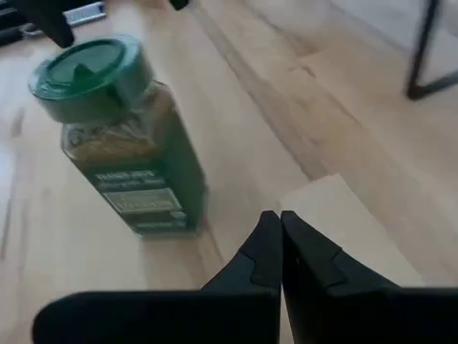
What's the grasp width for the green-lidded jar? Roughly is fine.
Answer:
5 centimetres.
In the real world, how long is the green-lidded jar? Roughly is fine.
Answer:
11 centimetres.
distance from camera to the green-lidded jar? Roughly is fine.
Answer:
11 centimetres.
